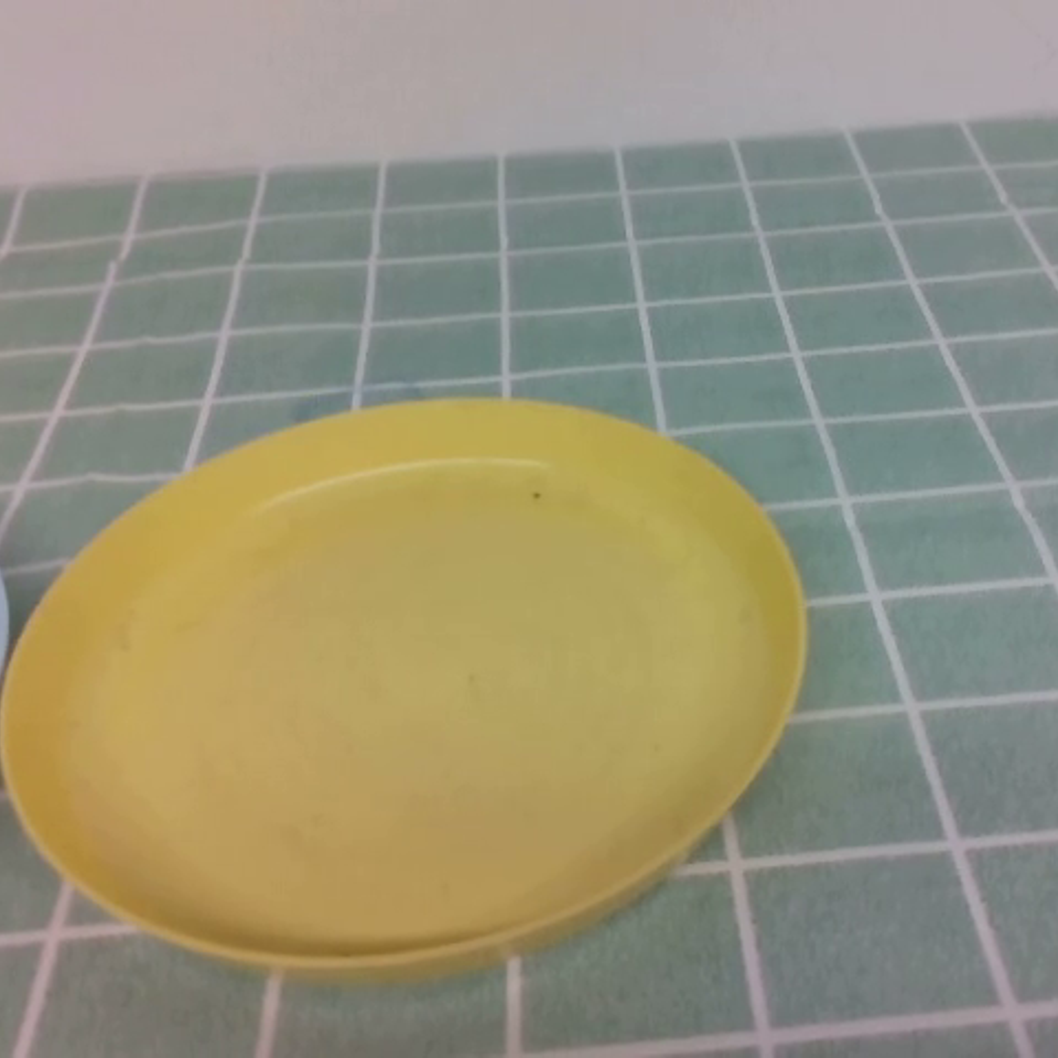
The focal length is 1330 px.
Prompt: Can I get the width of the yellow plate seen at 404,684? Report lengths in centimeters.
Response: Approximately 18.6 cm.

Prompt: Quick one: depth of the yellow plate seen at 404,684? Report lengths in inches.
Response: About 13.1 in.

